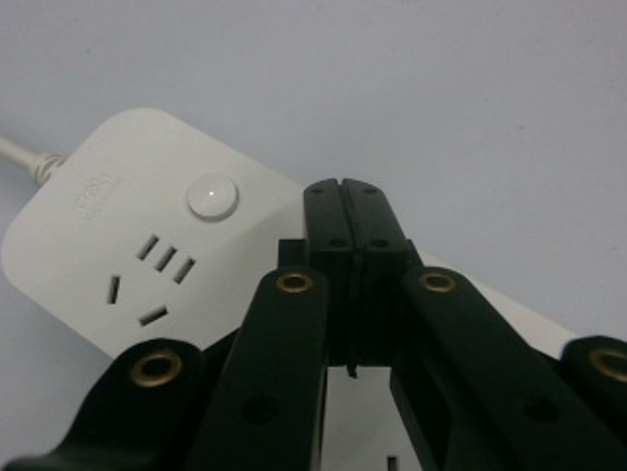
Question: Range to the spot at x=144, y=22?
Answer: approx. 19.3 centimeters

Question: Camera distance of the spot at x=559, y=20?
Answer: approx. 19.2 centimeters

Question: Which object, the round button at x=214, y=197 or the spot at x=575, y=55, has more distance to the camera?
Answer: the spot at x=575, y=55

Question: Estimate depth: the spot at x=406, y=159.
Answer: approx. 16.5 centimeters

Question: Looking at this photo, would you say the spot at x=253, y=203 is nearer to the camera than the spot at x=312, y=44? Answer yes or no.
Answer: yes

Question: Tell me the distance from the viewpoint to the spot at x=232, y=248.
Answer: approx. 12.0 centimeters

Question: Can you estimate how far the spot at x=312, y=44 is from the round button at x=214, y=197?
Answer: approx. 10.1 centimeters

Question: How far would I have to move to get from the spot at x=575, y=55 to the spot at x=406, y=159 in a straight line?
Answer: approx. 9.4 centimeters

